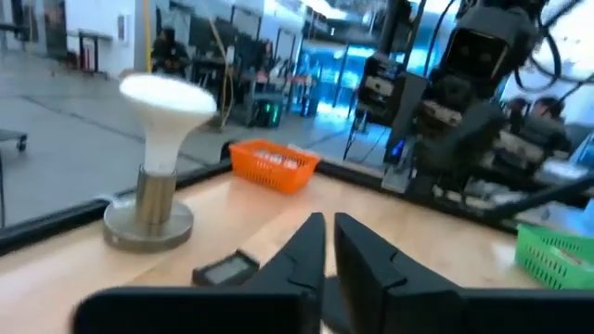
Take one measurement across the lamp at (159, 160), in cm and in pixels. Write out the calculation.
Actual size ≈ 18.3 cm
Edges: (149, 251), (170, 78)
Apparent size = √((170 − 149)² + (251 − 78)²) = 174 px
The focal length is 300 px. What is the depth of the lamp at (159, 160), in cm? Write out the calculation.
Depth = focal length × actual size ÷ apparent size = 300 × 18.3 ÷ 174 = 31.6 cm
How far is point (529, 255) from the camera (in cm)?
44.2
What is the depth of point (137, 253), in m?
0.316
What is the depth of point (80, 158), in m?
2.359
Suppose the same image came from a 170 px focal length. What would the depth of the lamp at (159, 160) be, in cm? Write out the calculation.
Depth = focal length × actual size ÷ apparent size = 170 × 18.3 ÷ 174 = 17.9 cm
